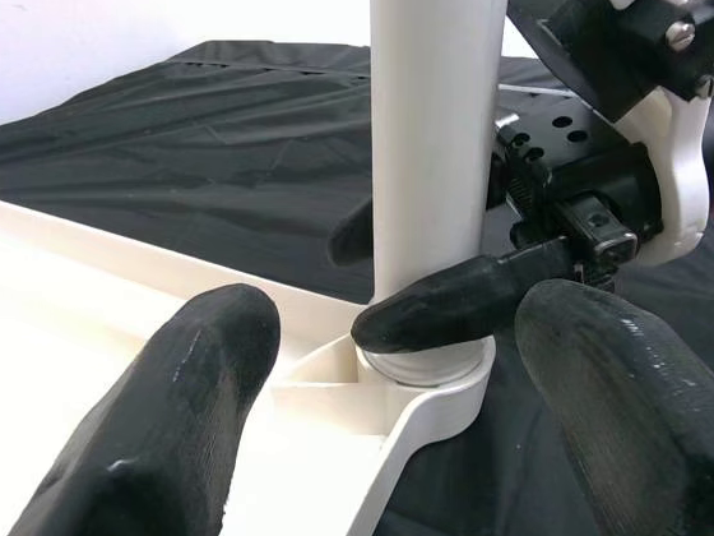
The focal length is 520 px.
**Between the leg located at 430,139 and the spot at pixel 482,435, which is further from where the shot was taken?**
spot at pixel 482,435

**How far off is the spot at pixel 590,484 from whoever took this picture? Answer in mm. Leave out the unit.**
75

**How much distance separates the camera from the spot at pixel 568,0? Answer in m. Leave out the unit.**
0.131

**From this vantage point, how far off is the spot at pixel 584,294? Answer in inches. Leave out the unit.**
3.3

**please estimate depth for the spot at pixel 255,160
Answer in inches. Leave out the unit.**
15.2

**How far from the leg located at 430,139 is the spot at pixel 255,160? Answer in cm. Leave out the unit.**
26.5

